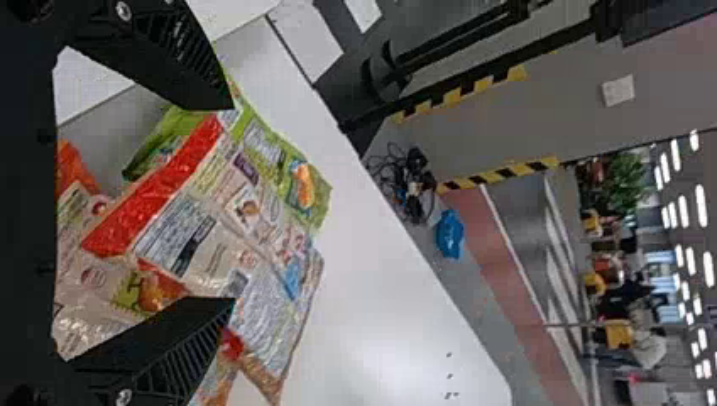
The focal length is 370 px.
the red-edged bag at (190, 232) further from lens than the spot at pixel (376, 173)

no

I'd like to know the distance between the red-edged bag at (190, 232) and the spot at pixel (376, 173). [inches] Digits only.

68.8

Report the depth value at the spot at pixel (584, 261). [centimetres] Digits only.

865.2

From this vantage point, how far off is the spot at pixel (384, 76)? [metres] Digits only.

2.239

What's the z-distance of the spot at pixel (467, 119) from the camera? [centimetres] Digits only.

219.1

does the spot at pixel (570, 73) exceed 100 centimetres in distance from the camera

yes

